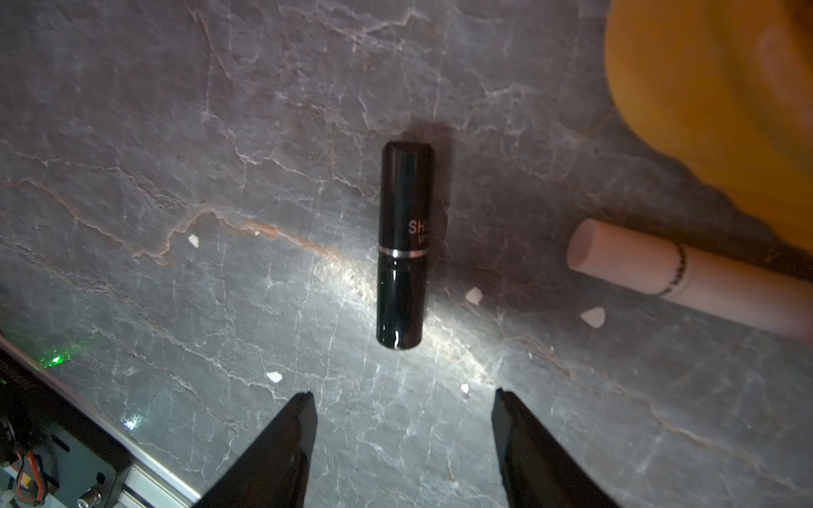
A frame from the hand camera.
Input: With left and right reversed by mistake, which of the black lipstick near (404, 246) or the pale pink lipstick near (651, 270) would be picked as 'the one on the left'?
Output: The pale pink lipstick
Input: Suppose the black lipstick near (404, 246) is pushed on its left side, camera view. Does it slide toward the pale pink lipstick near (651, 270)?
Output: Yes
